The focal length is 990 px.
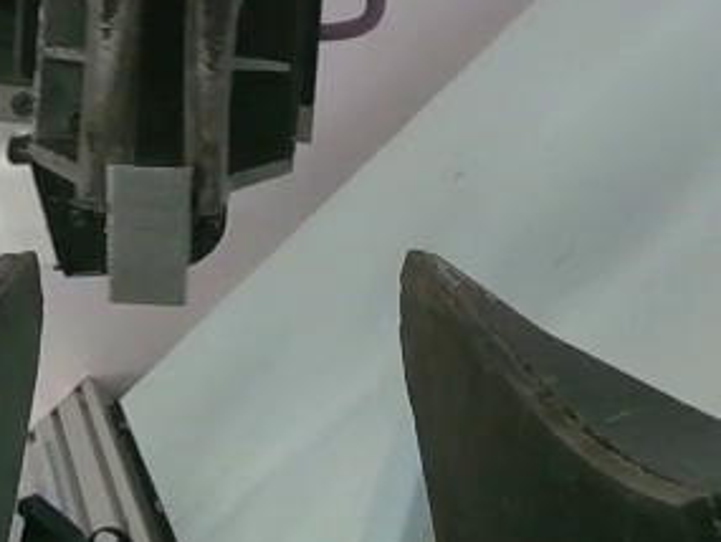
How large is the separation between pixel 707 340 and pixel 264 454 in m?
0.301

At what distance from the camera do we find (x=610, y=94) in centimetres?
72.9

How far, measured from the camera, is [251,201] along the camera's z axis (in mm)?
864

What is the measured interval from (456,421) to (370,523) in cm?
44.0

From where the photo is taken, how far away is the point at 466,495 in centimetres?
11.2

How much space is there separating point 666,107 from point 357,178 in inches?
10.46

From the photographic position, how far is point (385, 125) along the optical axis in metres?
0.872

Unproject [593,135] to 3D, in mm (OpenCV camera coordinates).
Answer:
(161, -96, 714)

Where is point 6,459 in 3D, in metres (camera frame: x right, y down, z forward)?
(-0.044, 0.023, 0.120)

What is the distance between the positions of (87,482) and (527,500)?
745 mm

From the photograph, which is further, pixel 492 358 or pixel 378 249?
pixel 378 249

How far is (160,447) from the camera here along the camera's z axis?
2.536 feet

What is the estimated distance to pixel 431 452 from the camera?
129 millimetres

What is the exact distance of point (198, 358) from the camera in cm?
81.9

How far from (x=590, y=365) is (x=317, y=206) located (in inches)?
31.03

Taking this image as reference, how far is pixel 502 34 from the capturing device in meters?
0.876

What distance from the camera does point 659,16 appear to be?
0.756 metres

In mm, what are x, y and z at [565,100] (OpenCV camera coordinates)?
(151, -129, 756)
